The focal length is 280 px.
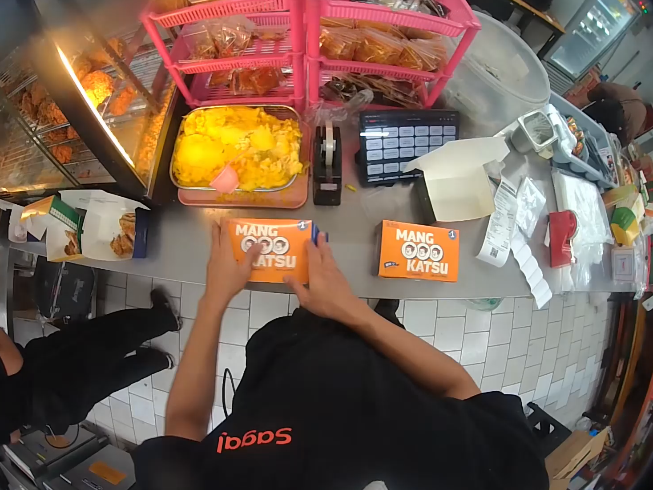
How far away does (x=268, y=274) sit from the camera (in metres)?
0.497

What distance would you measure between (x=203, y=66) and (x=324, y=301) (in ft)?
1.710

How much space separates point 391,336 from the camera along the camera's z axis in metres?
0.394

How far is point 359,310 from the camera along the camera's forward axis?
0.412 metres

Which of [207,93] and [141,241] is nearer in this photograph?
[141,241]

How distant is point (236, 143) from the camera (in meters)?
0.508

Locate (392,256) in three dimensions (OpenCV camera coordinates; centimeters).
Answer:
(12.9, 2.3, 52.2)

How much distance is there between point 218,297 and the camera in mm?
421

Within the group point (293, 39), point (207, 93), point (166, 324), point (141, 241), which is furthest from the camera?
point (166, 324)

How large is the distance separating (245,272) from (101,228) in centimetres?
47.1

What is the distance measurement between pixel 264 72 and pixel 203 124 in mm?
209

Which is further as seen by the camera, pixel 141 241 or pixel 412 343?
pixel 141 241

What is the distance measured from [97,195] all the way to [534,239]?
3.877 feet

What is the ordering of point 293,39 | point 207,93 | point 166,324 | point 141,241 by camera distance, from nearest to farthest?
1. point 293,39
2. point 141,241
3. point 207,93
4. point 166,324

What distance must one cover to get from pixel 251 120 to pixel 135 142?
25.4cm

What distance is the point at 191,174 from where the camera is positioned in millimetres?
529

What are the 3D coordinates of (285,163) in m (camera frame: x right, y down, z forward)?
(-0.079, -0.162, 0.523)

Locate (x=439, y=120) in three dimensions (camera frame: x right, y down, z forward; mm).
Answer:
(261, -275, 535)

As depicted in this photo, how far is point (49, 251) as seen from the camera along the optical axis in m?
0.494

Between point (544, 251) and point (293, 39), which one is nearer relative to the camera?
point (293, 39)

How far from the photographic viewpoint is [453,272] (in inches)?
20.63

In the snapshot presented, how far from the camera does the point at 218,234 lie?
494 millimetres

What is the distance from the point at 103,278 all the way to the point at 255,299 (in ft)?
3.173
